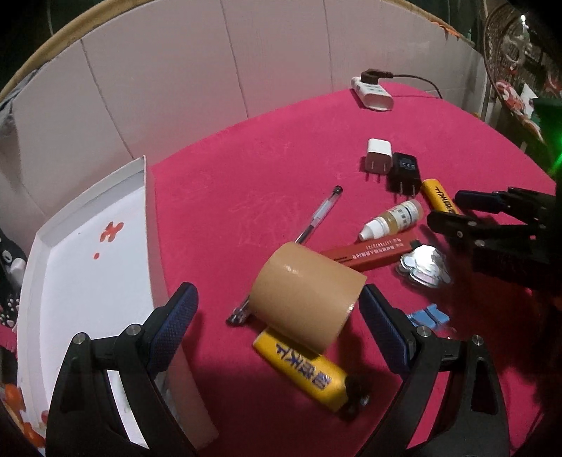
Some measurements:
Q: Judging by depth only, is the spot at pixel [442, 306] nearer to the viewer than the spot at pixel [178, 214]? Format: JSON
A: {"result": true}
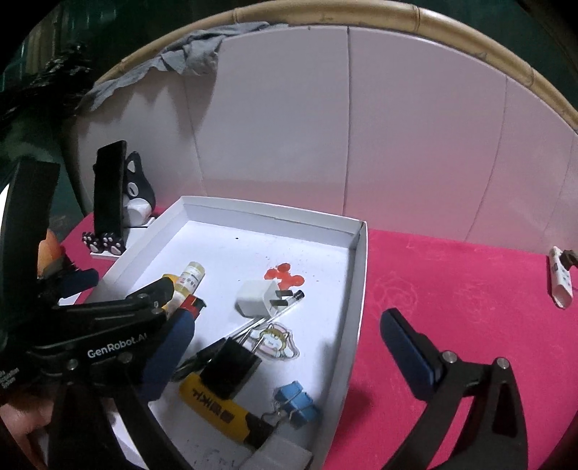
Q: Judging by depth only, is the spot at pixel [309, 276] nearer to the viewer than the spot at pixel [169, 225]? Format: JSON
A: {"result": true}
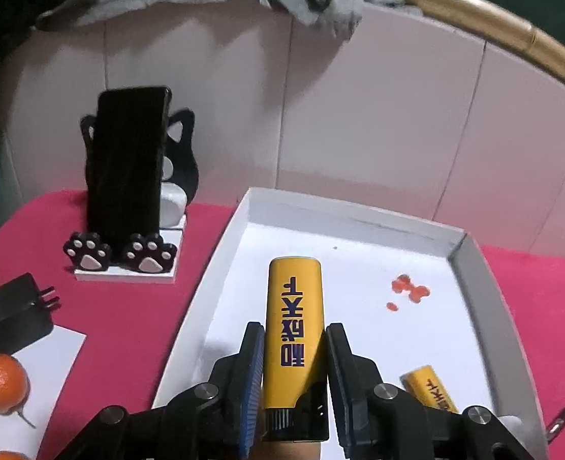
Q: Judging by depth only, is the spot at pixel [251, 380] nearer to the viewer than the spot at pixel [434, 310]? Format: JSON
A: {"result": true}
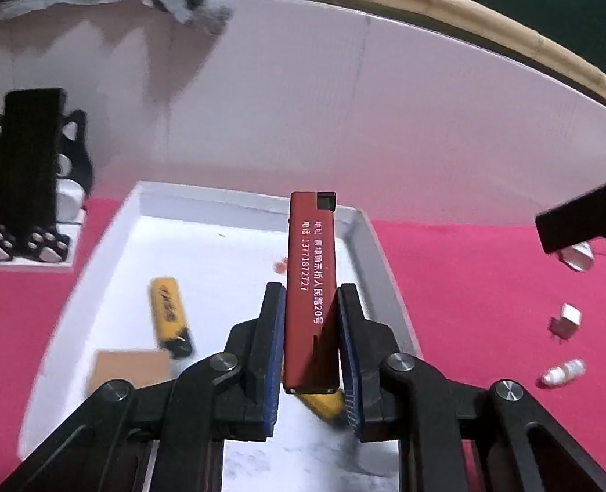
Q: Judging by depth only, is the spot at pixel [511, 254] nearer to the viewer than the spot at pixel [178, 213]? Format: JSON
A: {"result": false}
